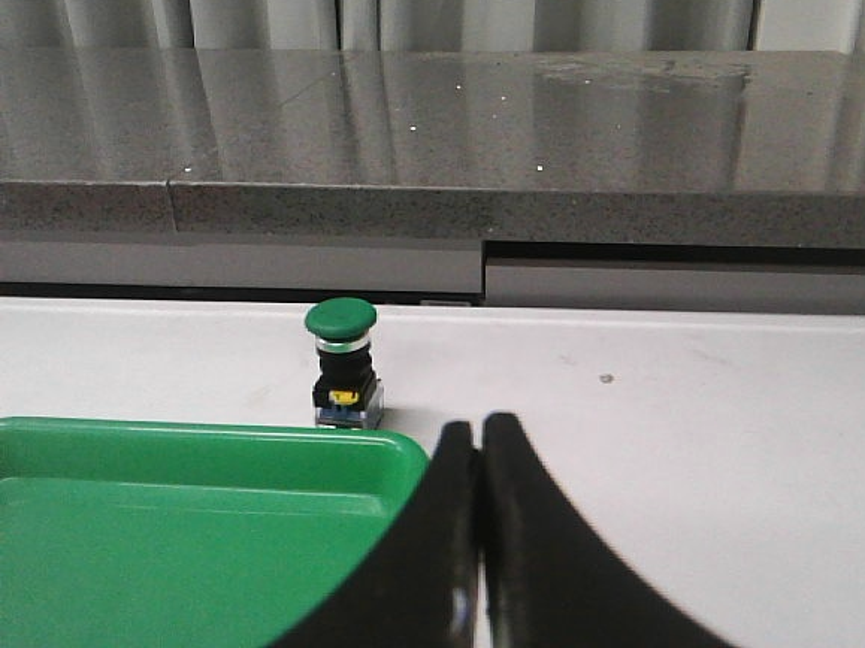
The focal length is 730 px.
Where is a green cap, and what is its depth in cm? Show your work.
Location: (344, 318)
Endpoints: (305, 319), (375, 319)
Size in pixels = 375 - 305 = 70 px
Physical size ≈ 3.7 cm
Depth = focal length · physical size / size in pixels = 730 · 3.7 / 70 = 38.6 cm
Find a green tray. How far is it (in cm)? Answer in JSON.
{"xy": [151, 535], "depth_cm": 35.4}
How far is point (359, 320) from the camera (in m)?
0.387
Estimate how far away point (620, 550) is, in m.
0.346
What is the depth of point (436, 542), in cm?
7.8
